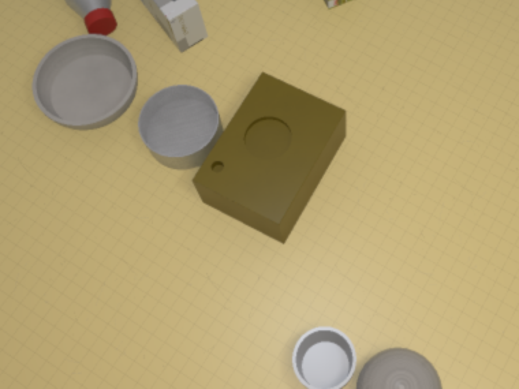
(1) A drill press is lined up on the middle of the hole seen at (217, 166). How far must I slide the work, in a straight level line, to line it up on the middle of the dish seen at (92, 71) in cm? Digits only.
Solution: 17
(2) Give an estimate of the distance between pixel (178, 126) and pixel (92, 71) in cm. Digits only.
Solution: 11
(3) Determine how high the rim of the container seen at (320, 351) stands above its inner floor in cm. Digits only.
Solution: 4
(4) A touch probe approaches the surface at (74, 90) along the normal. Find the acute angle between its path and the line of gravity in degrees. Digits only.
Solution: 0
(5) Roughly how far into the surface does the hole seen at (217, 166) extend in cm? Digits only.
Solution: 1
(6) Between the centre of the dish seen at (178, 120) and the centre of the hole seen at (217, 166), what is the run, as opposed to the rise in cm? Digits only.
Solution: 7
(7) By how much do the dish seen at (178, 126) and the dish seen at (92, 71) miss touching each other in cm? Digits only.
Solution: 2
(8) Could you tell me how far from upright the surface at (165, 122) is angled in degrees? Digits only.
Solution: 90
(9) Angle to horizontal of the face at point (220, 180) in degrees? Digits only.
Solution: 0
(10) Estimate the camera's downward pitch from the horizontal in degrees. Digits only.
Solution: 69
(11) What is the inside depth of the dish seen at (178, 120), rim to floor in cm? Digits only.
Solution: 3
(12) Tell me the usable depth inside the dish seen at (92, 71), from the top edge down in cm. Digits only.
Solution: 2
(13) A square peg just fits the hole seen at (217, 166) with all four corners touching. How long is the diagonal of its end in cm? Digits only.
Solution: 1
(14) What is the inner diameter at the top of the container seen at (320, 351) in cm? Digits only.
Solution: 5
